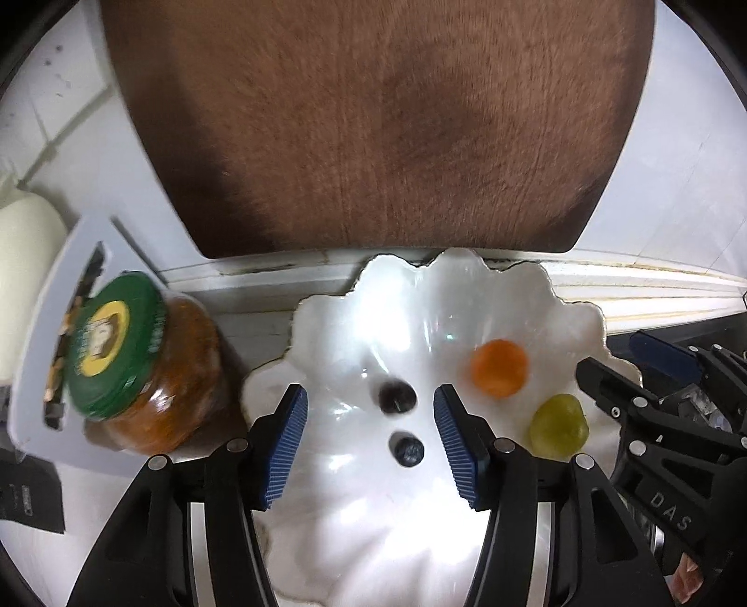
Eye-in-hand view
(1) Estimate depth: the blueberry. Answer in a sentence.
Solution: The distance between the camera and the blueberry comes out to 180 mm.
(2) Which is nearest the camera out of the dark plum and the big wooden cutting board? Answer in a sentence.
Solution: For the dark plum versus the big wooden cutting board, closer to the camera is the big wooden cutting board.
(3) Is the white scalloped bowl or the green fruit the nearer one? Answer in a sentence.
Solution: In the comparison between the white scalloped bowl and the green fruit, the closer to the camera is the green fruit.
